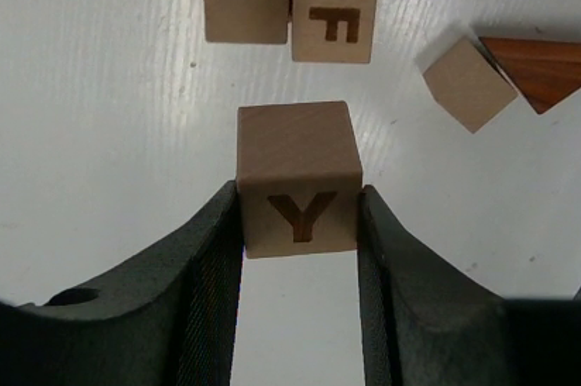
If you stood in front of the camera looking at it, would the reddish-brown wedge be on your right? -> No
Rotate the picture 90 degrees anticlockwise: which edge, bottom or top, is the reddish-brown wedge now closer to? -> Top
